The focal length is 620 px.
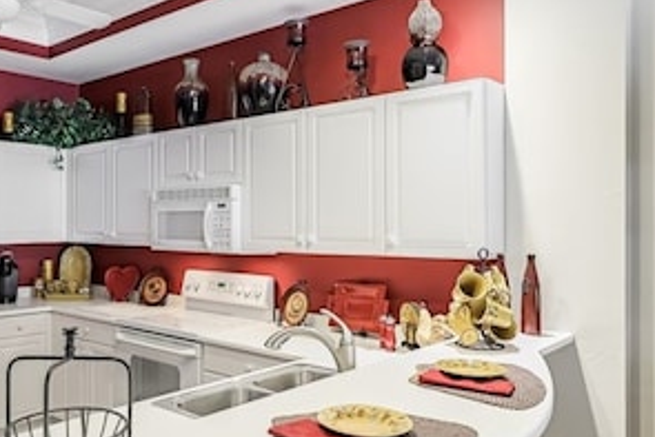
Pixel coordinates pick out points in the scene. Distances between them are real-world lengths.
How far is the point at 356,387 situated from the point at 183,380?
1.79 metres

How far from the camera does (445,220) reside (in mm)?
2906

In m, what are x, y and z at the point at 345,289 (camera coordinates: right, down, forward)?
(0.07, 0.38, 3.41)

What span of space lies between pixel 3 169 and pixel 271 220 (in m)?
2.17

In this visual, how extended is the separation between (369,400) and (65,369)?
10.0ft

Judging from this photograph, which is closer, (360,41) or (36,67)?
(360,41)

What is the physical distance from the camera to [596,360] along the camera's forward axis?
2.71 m

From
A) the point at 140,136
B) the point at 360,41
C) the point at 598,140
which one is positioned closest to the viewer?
the point at 598,140

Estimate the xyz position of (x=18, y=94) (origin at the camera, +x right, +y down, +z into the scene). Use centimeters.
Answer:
(-242, -98, 456)

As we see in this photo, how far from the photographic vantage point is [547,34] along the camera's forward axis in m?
2.85

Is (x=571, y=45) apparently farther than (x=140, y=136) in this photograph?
No

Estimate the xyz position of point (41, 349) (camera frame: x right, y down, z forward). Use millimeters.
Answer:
(-2038, 933, 4123)

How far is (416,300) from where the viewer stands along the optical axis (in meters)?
3.32

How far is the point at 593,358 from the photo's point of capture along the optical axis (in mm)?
2717

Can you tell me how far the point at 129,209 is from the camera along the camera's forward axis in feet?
13.8

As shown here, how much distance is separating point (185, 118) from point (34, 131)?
4.54 ft

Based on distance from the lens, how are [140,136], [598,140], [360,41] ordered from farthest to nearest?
[140,136] → [360,41] → [598,140]

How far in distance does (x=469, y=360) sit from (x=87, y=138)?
11.6ft

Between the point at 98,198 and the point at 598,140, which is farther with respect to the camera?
the point at 98,198

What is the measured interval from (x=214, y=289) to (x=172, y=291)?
1.73ft

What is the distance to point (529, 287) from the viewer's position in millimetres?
2797

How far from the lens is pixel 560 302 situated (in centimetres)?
279

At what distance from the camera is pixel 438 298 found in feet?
10.7
